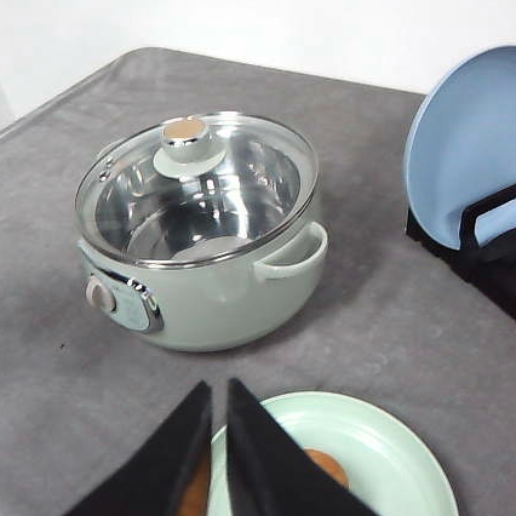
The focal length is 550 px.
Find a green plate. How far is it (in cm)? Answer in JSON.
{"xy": [396, 475], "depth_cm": 43.2}
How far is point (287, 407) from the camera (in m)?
0.476
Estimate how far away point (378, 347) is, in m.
0.529
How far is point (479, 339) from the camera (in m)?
0.518
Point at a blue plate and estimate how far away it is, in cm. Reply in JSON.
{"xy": [493, 126], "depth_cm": 56.6}
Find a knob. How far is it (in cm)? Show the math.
Location: (101, 298)
Edge pixels: (87, 284), (113, 310)
Apparent size = √((113 - 87)² + (310 - 284)²) = 37 px
Real size ≈ 3.4 cm
Distance from the camera = focal length · real size / apparent size = 550 · 3.4 / 37 = 50.5 cm
